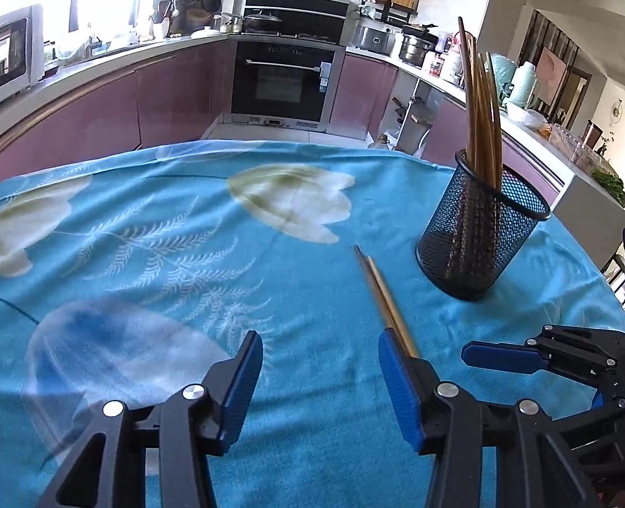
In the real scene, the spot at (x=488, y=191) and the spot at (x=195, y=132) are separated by 1876 mm, point to point.
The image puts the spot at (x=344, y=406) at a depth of 142 mm.
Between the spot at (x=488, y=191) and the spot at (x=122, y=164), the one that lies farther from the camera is the spot at (x=122, y=164).
